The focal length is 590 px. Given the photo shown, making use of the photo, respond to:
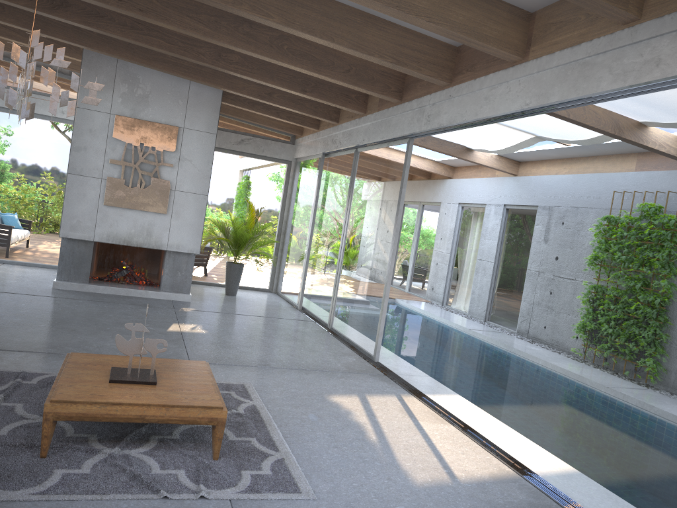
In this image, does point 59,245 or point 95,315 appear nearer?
point 95,315

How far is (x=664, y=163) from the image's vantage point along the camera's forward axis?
8618mm

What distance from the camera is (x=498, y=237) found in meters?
12.2

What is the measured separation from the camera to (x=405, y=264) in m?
16.3

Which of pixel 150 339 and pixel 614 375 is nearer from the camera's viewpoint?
pixel 150 339

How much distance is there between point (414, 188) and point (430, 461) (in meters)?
12.4

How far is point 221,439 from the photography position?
12.1 ft

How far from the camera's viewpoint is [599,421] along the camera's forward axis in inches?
246

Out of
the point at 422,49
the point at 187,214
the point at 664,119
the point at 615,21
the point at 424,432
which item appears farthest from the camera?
the point at 187,214

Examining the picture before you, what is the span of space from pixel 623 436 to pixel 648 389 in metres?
2.56

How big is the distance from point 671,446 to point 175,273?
705 cm

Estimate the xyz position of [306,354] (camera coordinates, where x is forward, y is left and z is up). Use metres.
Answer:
(6.95, 0.38, -1.20)

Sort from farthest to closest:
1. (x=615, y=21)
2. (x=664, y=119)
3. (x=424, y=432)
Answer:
(x=664, y=119), (x=424, y=432), (x=615, y=21)

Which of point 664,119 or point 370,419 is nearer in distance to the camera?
point 370,419

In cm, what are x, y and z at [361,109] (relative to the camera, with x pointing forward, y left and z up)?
(803, -31, 198)

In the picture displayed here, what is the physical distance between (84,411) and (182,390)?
65 cm

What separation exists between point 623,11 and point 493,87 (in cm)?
162

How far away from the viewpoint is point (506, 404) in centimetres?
636

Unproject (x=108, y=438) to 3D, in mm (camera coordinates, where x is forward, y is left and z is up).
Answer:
(3770, 1477, -1184)

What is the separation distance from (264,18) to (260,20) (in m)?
0.07

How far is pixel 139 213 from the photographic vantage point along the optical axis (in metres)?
8.95

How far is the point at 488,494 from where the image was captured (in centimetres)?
384

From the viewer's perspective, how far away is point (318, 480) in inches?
144
